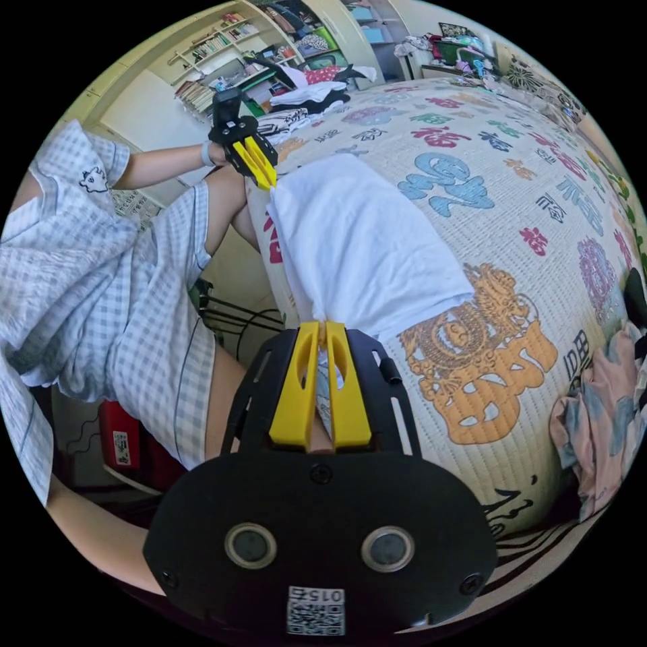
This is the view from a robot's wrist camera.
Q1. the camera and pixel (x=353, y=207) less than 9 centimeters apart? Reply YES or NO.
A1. NO.

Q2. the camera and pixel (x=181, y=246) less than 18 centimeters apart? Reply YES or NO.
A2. NO.

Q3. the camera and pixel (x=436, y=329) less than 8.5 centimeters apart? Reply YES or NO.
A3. NO.

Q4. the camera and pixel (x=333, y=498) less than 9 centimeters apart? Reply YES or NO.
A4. YES.

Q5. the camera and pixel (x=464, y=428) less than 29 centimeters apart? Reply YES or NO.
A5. YES.

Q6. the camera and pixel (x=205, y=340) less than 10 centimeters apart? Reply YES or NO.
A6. NO.

